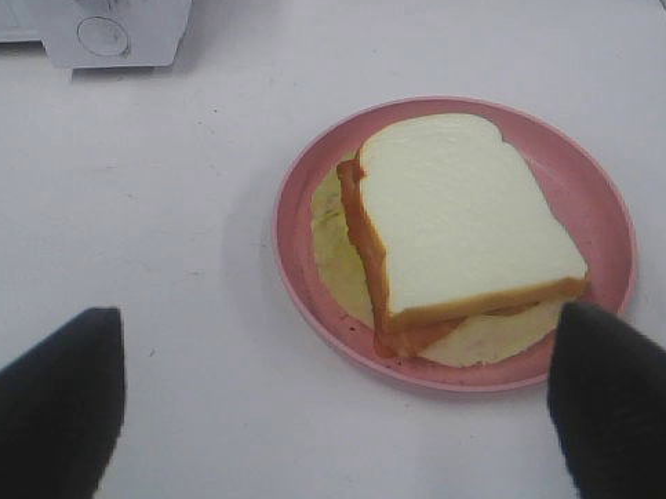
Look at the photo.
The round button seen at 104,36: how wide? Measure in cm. 3.6
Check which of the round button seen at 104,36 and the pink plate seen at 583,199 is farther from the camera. round button
